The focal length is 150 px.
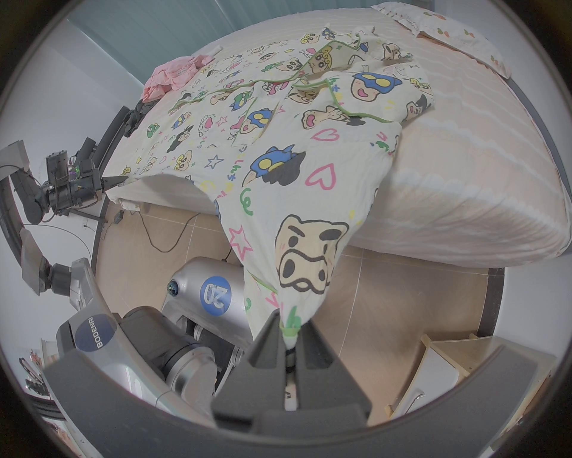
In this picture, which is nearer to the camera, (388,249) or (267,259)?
(267,259)

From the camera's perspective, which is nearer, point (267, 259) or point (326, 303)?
point (267, 259)

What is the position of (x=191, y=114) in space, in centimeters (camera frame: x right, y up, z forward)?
(-19.6, 23.8, 24.1)

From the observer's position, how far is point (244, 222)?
4.51 inches

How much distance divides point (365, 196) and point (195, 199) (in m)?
0.361

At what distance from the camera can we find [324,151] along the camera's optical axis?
10.3 centimetres

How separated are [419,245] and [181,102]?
1.963ft

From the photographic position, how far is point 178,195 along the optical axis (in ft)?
1.100

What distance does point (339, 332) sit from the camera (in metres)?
0.451

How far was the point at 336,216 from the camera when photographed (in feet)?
0.273

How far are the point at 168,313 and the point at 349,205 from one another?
570mm

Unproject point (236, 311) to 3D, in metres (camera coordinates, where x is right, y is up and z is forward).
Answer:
(-0.110, -0.183, 0.309)

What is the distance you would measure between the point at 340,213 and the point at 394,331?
1.924ft

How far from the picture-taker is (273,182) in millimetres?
113

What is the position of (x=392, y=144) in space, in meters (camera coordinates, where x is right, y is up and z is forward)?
(0.088, 0.070, 0.101)

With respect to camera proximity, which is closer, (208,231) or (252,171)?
(252,171)

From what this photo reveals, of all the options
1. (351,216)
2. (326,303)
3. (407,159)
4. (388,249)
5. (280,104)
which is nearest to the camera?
(351,216)

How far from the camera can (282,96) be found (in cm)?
16.6

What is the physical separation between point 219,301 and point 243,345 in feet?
0.381

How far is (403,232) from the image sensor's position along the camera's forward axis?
19.8 cm

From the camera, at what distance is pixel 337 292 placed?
49.0cm

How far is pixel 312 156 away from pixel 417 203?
0.439 ft

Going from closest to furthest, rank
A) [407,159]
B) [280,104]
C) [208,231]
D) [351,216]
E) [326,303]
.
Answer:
[351,216] < [407,159] < [280,104] < [326,303] < [208,231]
